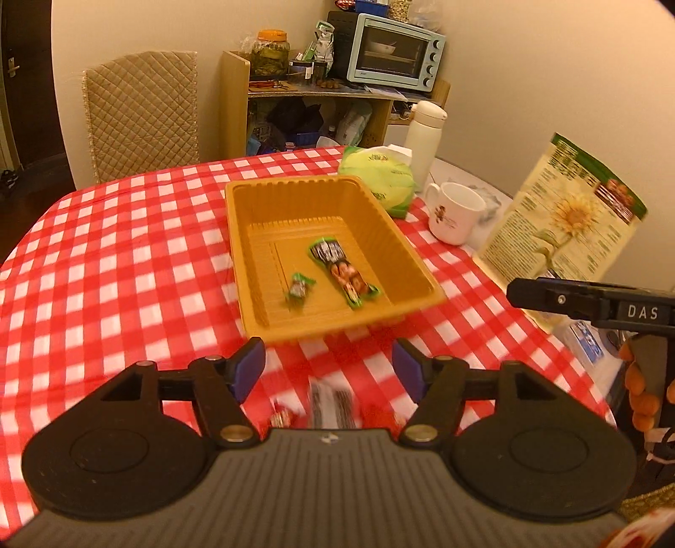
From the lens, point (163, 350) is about 11.9 in away.
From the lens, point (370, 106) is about 47.6 in away.
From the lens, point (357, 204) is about 19.0 in away.
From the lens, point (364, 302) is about 15.6 in away.
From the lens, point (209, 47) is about 38.6 in away.
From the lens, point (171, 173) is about 21.7 in away.
